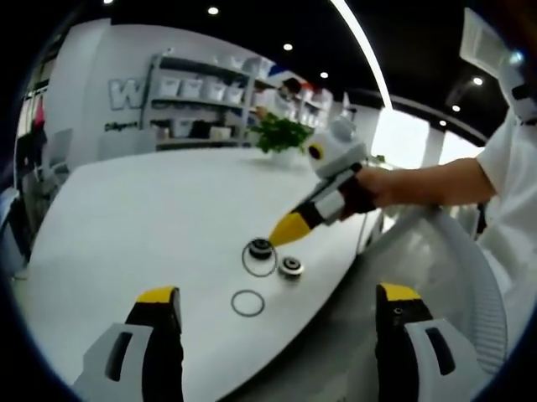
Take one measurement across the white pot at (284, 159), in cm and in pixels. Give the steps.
Physical size ≈ 13.0 cm
Opposite edges: (272, 158), (294, 158)
Size in the image = 294 - 272 = 22 px
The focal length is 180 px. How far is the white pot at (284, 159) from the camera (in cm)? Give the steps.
Depth = focal length · physical size / size in the image = 180 · 13.0 / 22 = 106.4 cm
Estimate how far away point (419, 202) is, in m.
0.22
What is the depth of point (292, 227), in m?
0.19
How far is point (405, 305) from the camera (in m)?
0.06
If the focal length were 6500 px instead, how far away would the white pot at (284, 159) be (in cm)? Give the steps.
Depth = focal length · physical size / size in the image = 6500 · 13.0 / 22 = 3840.9 cm
